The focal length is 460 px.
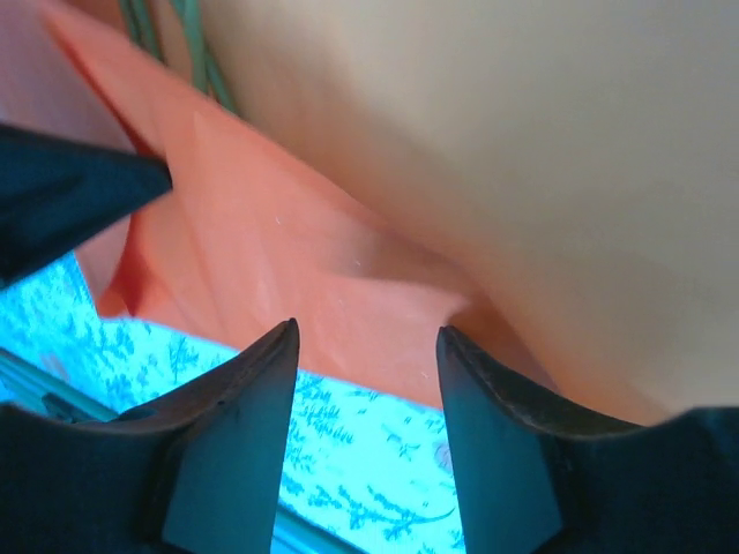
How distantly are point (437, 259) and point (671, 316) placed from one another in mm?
68

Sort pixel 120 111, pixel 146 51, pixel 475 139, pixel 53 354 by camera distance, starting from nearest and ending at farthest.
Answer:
1. pixel 475 139
2. pixel 146 51
3. pixel 120 111
4. pixel 53 354

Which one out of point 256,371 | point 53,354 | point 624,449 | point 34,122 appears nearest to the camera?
point 624,449

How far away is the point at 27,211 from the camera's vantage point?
0.188 metres

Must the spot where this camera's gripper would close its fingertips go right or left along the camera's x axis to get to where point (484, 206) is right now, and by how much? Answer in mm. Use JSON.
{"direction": "right", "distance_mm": 35}

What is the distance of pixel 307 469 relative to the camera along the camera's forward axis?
260 millimetres

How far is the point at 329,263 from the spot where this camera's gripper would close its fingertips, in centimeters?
4.0

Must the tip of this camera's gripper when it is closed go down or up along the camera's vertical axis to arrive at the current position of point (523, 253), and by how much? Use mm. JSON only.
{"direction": "up", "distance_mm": 26}

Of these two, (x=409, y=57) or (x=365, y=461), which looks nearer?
(x=409, y=57)

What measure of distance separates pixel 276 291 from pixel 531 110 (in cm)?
12.9

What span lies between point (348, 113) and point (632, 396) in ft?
0.404

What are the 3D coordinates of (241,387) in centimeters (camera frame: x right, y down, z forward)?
(-2.6, 2.2, 9.0)

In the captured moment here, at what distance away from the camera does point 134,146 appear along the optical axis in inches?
8.53

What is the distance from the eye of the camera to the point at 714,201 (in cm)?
10.2

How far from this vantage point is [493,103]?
0.121 meters

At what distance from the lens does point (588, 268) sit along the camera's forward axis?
125 mm

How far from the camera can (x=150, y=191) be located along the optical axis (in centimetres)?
20.5

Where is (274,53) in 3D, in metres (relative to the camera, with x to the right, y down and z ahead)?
(-0.034, -0.076, 0.155)

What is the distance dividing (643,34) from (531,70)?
24mm

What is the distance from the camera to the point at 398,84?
5.28 inches

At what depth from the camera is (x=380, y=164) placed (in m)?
0.149

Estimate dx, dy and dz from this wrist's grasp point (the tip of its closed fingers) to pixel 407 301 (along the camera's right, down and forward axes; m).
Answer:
(0.014, -0.010, 0.015)

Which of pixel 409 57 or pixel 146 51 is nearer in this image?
pixel 409 57

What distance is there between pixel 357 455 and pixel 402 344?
0.083m

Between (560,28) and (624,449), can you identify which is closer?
(624,449)

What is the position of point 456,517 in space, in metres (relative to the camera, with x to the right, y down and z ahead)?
(0.038, 0.109, 0.202)

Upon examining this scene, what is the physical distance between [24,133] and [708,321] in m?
0.252
